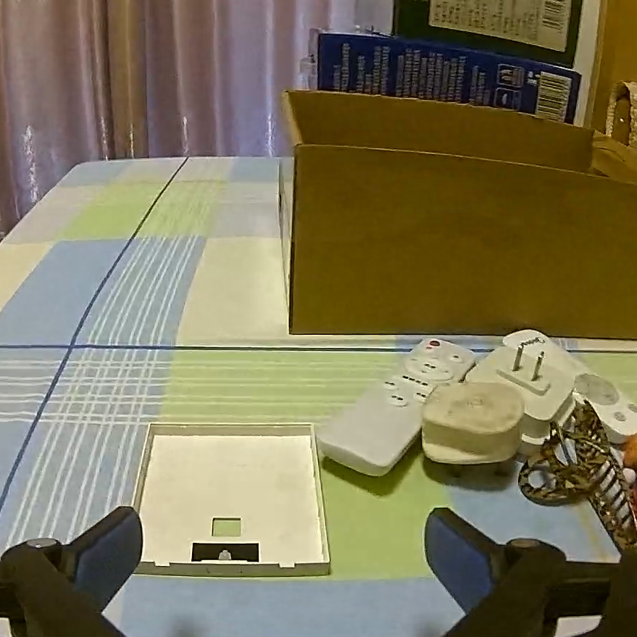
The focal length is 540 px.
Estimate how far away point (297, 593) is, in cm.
21.1
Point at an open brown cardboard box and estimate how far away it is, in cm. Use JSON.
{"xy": [487, 251], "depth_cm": 32.4}
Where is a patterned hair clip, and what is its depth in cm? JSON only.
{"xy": [581, 468], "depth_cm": 25.4}
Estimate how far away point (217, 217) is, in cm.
52.8
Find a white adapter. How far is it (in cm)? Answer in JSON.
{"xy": [527, 377], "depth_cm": 28.3}
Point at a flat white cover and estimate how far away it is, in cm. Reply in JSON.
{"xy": [233, 497], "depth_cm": 25.0}
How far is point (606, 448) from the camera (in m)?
0.25
